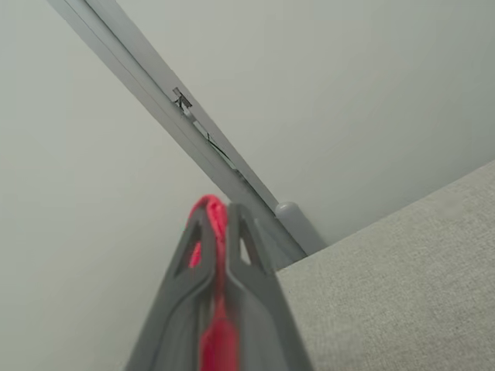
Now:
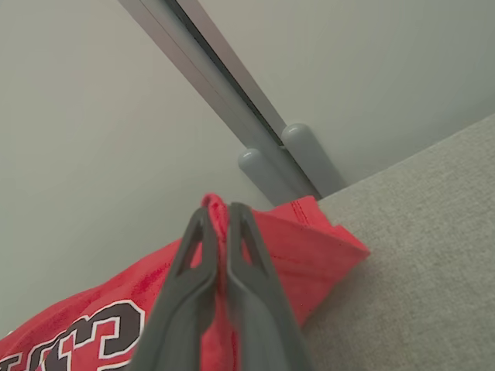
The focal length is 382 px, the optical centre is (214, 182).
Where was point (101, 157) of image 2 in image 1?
[135, 225]
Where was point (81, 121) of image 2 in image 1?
[122, 198]
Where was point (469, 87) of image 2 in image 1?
[419, 176]
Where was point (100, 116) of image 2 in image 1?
[137, 195]
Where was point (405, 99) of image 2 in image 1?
[371, 185]
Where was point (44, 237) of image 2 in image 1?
[81, 290]
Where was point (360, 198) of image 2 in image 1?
[314, 264]
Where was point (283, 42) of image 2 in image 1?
[275, 144]
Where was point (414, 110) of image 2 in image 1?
[379, 193]
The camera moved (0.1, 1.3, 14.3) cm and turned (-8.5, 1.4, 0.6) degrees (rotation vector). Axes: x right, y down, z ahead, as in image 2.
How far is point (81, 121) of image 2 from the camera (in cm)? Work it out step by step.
Match in image 1: (122, 198)
Lens distortion: small
With the camera's turn undone = (122, 198) rotated by (8.5, -1.4, -0.6) degrees = (111, 142)
Parallax in x = 111 − 81 = 30 px
Pixels from centre = 111 − 214 = -103 px
Depth = (focal length × move right − pixels from centre × move ahead) ÷ parallax = (382 × 0.1 − (-103) × 14.3) ÷ 30 = (38.2 − (-1472.9)) ÷ 30 = 1511.1 ÷ 30 = 50.4 cm
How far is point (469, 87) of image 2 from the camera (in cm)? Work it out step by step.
Match in image 1: (419, 176)
Lens distortion: small
With the camera's turn undone = (419, 176) rotated by (8.5, -1.4, -0.6) degrees = (409, 117)
Parallax in x = 409 − 469 = -60 px
Pixels from centre = 409 − 214 = 195 px
Depth = (focal length × move right − pixels from centre × move ahead) ÷ parallax = (382 × 0.1 − 195 × 14.3) ÷ (-60) = (38.2 − 2788.5) ÷ (-60) = -2750.3 ÷ (-60) = 45.8 cm
